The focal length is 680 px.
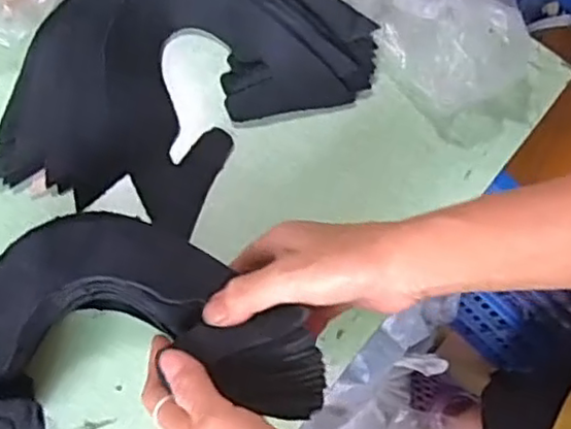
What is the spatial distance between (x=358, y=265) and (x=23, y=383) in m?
0.25

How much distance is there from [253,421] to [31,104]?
277 millimetres

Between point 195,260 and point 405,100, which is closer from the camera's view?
point 195,260

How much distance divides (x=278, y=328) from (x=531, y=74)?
291mm

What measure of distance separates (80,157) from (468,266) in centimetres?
28.0

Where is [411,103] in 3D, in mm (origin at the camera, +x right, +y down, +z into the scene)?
(93, -82, 508)

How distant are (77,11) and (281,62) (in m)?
0.15

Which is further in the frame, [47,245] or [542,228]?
[47,245]

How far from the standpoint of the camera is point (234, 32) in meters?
0.50

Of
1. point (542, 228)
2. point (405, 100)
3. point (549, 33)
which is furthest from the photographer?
point (549, 33)

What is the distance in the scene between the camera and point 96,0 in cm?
48.8

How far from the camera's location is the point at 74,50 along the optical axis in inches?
18.66

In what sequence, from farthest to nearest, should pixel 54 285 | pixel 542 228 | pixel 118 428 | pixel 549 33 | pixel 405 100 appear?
pixel 549 33 → pixel 405 100 → pixel 118 428 → pixel 54 285 → pixel 542 228

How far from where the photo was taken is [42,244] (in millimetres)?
406

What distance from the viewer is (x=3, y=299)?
1.343 ft

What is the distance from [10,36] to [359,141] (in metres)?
0.27

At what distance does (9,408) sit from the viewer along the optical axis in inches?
15.96

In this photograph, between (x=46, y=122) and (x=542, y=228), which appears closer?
(x=542, y=228)

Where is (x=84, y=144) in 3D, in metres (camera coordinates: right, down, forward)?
(-0.144, -0.050, 0.481)

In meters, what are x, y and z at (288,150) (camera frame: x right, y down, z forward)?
(0.002, -0.047, 0.497)

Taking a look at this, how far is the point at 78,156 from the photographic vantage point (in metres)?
0.48

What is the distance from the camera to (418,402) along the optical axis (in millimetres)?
1102

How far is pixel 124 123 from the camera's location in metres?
0.48
